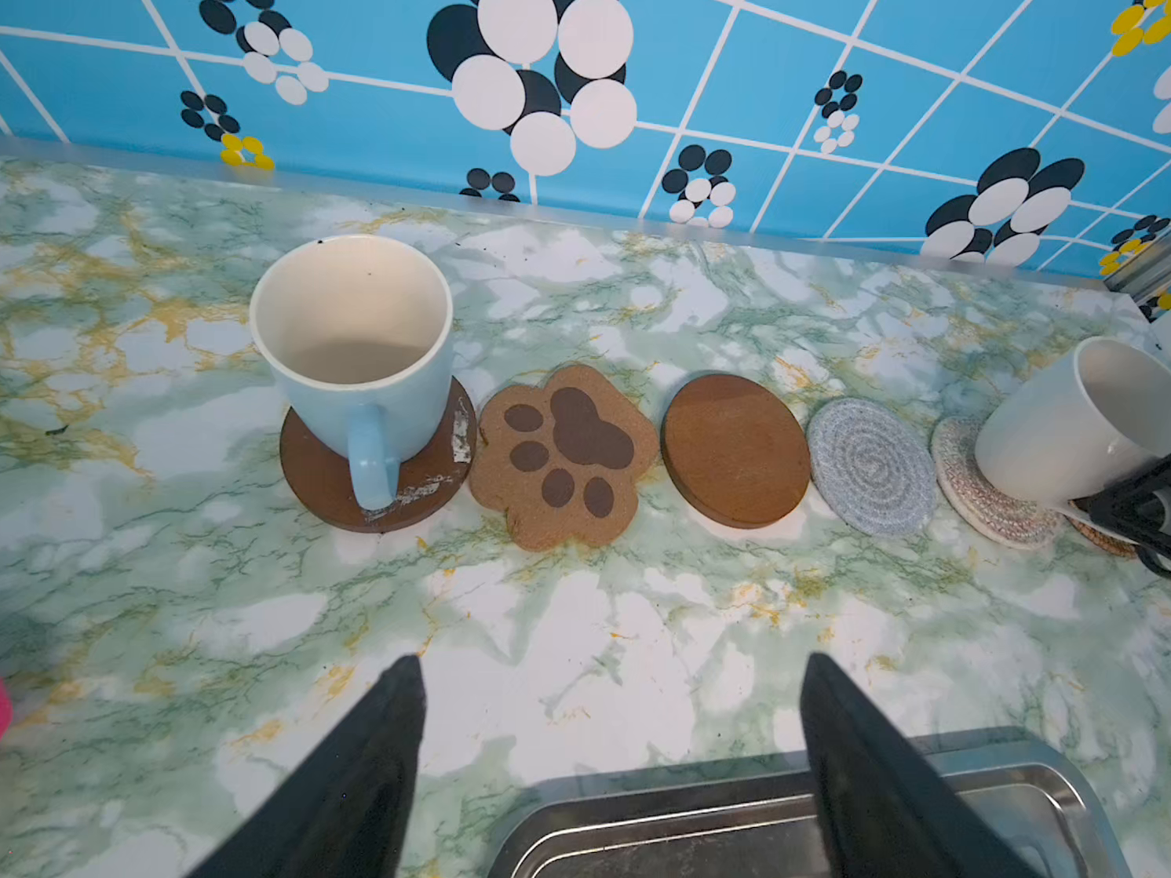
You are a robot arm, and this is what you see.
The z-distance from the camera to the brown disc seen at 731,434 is 38 cm.
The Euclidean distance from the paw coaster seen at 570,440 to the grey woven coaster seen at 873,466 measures 23 cm.
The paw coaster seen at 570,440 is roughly 12 cm across.
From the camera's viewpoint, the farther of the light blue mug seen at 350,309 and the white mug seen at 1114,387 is the white mug.
